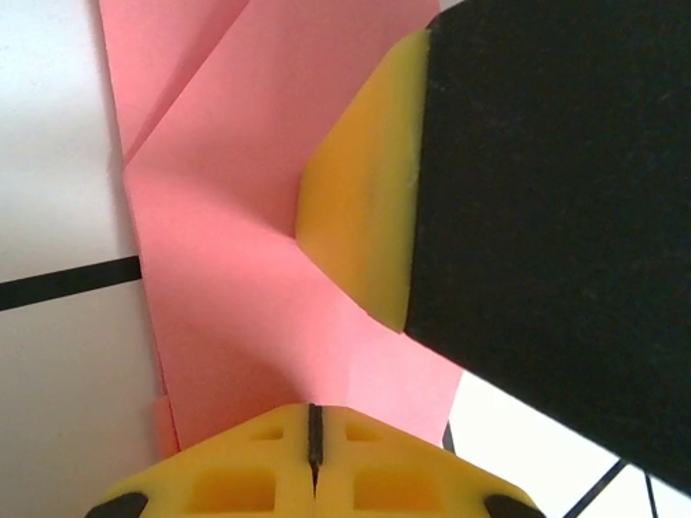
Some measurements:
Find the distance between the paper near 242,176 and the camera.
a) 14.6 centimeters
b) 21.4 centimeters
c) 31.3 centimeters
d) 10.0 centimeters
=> d)
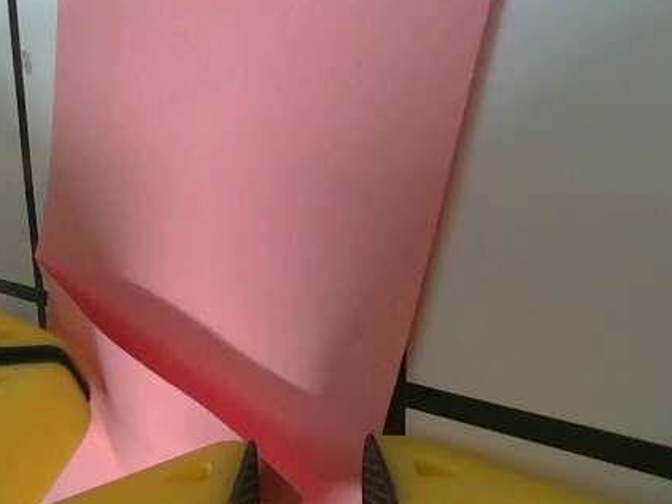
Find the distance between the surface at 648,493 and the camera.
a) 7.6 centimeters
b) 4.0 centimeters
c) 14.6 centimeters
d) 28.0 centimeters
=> a)
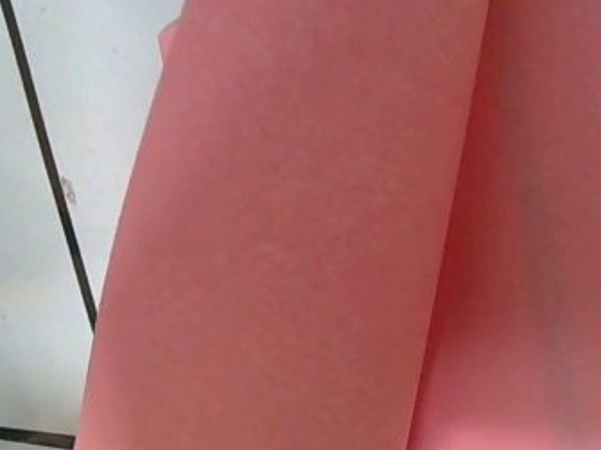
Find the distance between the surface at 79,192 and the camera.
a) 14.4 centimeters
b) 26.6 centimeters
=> a)
